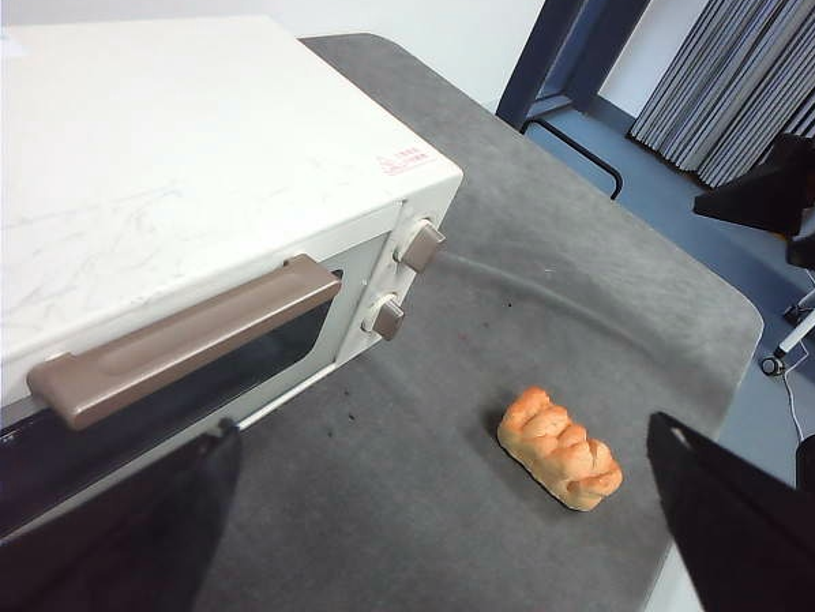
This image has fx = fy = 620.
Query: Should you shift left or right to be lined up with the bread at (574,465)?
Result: From the hand's current position, the bread at (574,465) is to the right.
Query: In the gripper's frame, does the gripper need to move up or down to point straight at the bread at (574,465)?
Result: In the gripper's frame, pointing straight at the bread at (574,465) requires the gripper to move down.
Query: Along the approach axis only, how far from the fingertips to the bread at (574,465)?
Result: The fingertips would draw level with the bread at (574,465) after a forward move of 0.300 metres.
